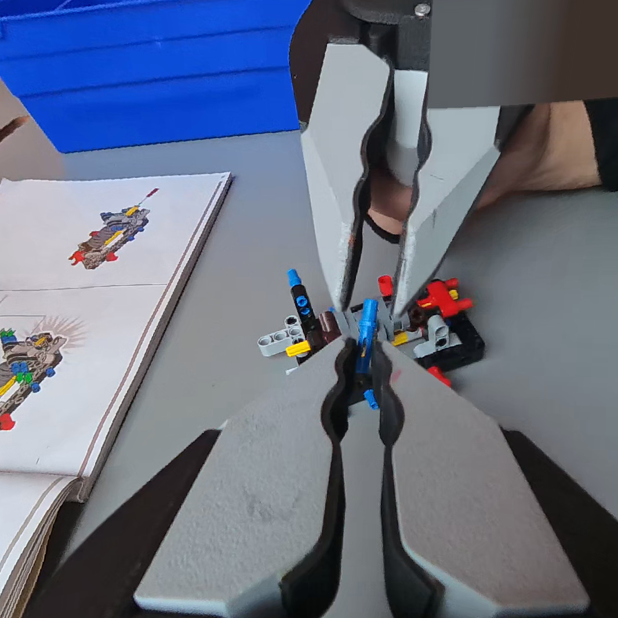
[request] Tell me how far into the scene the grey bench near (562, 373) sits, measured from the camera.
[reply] approximately 208 millimeters
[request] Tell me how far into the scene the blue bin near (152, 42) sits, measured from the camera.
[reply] approximately 406 millimeters
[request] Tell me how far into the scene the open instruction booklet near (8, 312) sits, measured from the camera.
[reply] approximately 315 millimeters
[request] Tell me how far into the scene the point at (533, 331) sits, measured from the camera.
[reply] approximately 229 millimeters
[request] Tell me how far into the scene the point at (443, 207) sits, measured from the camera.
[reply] approximately 147 millimeters
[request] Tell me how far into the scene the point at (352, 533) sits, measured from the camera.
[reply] approximately 173 millimeters
